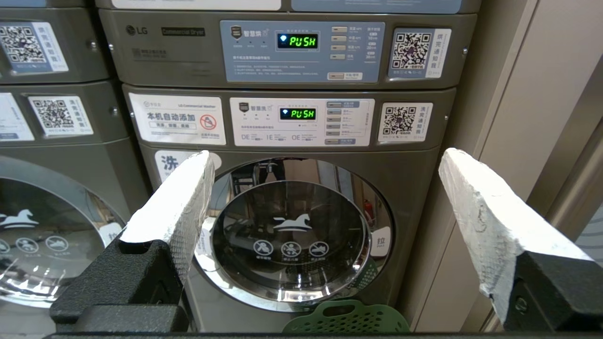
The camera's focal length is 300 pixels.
<question>Could you estimate how far the spot at pixel [33, 296] is from the camera? A rough figure will do.</question>
<answer>Around 91 centimeters</answer>
<question>In terms of distance to the camera, which is greater: the spot at pixel [255, 111] or the spot at pixel [67, 250]?</question>
<answer>The spot at pixel [67, 250]</answer>
<question>how far away is the spot at pixel [360, 43] from the camera in this shot
A rough figure will do.</question>
<answer>Around 54 centimeters</answer>
<question>What distance is the spot at pixel [460, 84] from the camera at? A rough figure will do.</question>
<answer>Around 66 centimeters</answer>
